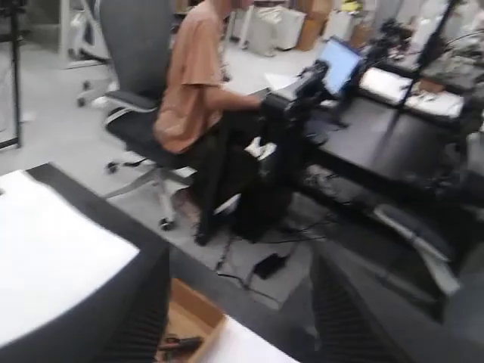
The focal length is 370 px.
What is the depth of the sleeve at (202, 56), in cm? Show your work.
True span ≈ 22.5 cm
Endpoints: (201, 84), (204, 21)
Apparent span = √((204 - 201)² + (84 - 21)²) = 63 px
Depth = focal length × true span / apparent span = 370 × 22.5 / 63 = 132.1 cm
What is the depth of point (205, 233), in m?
1.769
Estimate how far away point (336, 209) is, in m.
2.243
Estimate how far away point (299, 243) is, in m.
1.971
